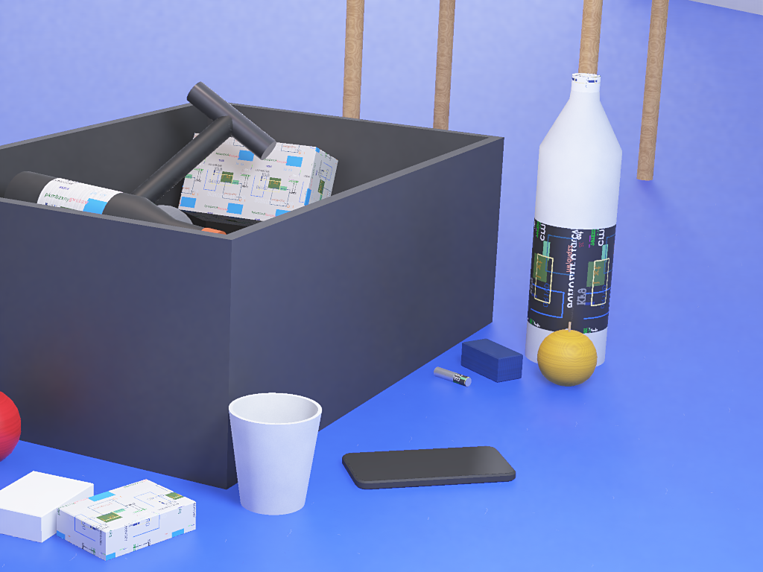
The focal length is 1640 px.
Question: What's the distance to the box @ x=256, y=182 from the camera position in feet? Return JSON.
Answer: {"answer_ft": 6.2}

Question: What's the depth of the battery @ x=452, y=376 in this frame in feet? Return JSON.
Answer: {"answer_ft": 5.6}

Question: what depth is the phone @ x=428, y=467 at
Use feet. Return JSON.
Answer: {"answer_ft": 4.7}

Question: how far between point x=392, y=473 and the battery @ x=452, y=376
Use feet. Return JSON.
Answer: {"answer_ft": 0.9}

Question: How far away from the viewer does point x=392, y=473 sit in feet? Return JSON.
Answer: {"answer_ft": 4.7}

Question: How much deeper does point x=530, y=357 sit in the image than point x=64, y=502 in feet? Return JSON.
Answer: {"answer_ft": 1.6}

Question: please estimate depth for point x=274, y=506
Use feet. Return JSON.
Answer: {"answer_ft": 4.4}

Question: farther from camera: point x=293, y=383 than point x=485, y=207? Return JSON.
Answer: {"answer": false}

